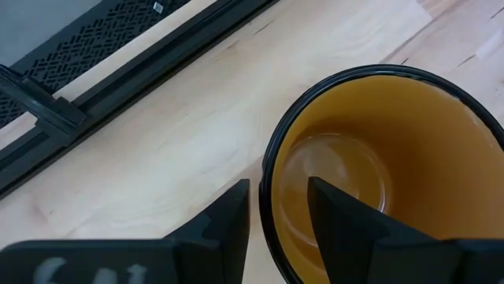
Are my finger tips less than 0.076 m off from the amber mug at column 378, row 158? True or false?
false
